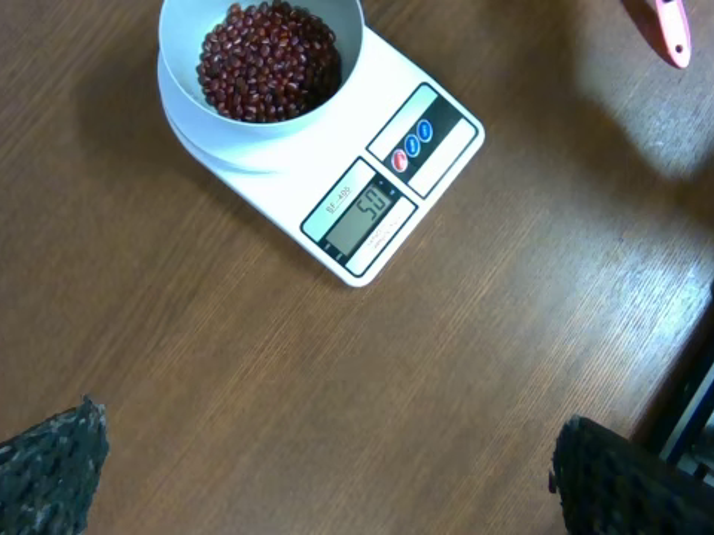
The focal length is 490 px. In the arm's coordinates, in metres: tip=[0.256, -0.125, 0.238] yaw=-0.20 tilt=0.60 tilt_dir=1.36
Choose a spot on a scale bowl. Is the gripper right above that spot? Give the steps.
Scale bowl: at (177, 45)
Going straight down, the gripper lands at: (334, 366)
Error right in the image ≈ -0.098 m
Error up in the image ≈ 0.195 m
Image right, in the arm's axes = (cos(yaw), sin(yaw)) = (cos(-0.20), sin(-0.20)) = (0.980, -0.199)
Image up, in the arm's axes = (-sin(yaw), cos(yaw)) = (0.199, 0.980)
Move = error right * image right + error up * image up = -0.098 * (0.980, -0.199) + 0.195 * (0.199, 0.980) = (-0.057, 0.211) m
Target = tip + move = (0.256, -0.125) + (-0.057, 0.211) = (0.199, 0.086) m
Distance to move = sqrt((-0.057)^2 + 0.211^2) = 0.219 m
Lined up (within 0.02 m)? 0.219 >= 0.02, so no
